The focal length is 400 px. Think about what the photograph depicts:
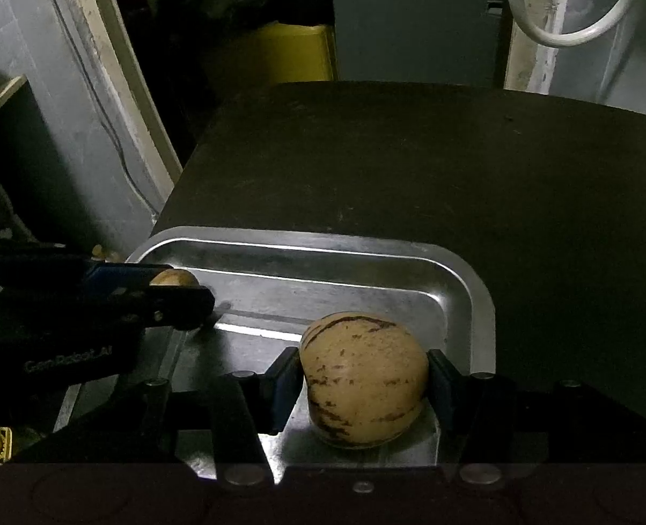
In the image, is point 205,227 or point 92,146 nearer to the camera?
point 205,227

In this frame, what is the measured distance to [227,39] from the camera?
1.379 metres

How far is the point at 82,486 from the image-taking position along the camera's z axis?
0.048 metres

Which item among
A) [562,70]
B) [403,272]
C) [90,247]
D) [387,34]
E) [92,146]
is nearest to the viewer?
[403,272]

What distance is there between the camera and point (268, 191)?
0.263 metres

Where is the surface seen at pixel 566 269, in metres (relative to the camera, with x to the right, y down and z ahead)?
(0.137, 0.004, 0.197)

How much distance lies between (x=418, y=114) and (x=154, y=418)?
11.28 inches

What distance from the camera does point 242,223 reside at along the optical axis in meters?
0.250

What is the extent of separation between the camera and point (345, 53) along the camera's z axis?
0.924 meters

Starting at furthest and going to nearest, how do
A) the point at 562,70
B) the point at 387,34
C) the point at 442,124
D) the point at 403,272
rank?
1. the point at 387,34
2. the point at 562,70
3. the point at 442,124
4. the point at 403,272

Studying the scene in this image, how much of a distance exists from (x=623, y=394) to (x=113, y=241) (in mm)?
1155

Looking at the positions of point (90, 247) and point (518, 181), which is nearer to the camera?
point (518, 181)

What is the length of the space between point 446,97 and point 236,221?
198mm

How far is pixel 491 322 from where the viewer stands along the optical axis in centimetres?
17.1

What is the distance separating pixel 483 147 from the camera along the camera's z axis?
26.2cm

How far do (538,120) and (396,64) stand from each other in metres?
0.761

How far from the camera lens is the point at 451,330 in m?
0.183

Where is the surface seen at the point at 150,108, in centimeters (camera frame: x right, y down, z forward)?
(-36.8, -31.9, 74.5)

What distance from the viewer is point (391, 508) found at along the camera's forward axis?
0.048 m

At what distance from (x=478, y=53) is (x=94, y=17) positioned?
2.870 ft

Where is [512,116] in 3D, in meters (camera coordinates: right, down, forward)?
(0.149, -0.118, 0.281)

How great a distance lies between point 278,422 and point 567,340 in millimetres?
152

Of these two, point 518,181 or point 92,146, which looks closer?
point 518,181
